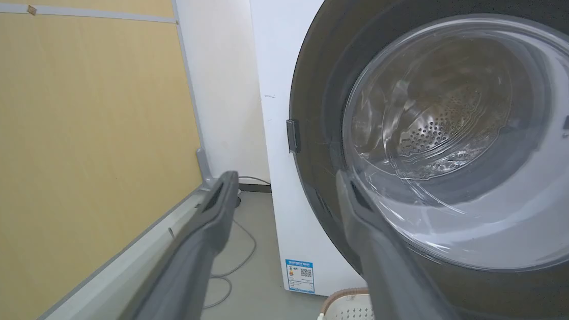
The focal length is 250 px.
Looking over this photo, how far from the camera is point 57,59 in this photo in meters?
0.612

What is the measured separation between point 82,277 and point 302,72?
835 millimetres

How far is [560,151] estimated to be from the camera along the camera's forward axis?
0.376 m

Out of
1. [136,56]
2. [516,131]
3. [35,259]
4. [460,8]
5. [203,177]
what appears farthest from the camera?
[203,177]

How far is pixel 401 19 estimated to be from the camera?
1.131ft

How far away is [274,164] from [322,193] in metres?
0.114

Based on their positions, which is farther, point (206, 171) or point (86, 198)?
point (206, 171)

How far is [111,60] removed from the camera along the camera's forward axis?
74.2 centimetres

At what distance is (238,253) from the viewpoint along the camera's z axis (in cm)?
87.1

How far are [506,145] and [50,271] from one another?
106.4cm

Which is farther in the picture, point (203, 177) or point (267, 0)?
point (203, 177)

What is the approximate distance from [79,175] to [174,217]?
0.431 meters

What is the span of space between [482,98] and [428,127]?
0.306 ft

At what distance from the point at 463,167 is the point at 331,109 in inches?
10.67

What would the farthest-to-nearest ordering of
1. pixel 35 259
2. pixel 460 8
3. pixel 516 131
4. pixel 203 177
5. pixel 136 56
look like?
pixel 203 177 > pixel 136 56 > pixel 35 259 > pixel 516 131 > pixel 460 8

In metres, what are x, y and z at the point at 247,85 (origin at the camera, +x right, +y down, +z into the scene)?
(-0.154, -0.302, 1.023)

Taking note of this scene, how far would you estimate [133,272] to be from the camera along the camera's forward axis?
2.763 feet

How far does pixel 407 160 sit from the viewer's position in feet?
1.565

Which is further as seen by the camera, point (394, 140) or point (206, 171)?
point (206, 171)

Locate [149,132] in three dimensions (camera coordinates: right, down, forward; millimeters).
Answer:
(-483, -97, 896)

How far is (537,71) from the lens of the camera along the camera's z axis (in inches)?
13.56

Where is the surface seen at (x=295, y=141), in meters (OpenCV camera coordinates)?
(0.019, -0.032, 0.443)

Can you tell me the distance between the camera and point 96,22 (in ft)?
2.267
